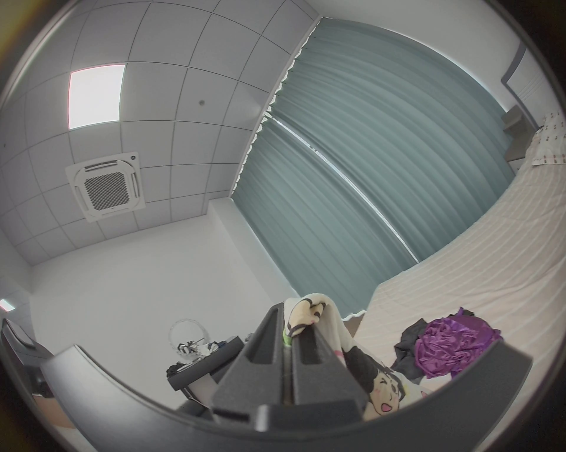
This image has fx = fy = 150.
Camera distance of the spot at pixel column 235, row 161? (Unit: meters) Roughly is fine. 2.34 m.
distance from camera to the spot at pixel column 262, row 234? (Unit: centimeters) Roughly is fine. 254 cm.
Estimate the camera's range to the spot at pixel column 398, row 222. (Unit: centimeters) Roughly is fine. 118 cm.
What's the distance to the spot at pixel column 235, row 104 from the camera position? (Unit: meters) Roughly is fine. 1.54 m.
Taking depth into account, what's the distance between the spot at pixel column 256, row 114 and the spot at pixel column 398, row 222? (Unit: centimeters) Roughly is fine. 221 cm.
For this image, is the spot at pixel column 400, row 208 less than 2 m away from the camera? Yes.
